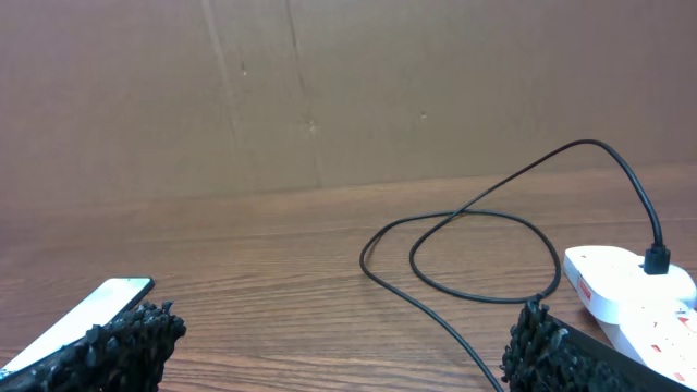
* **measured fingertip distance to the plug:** 29.8 cm
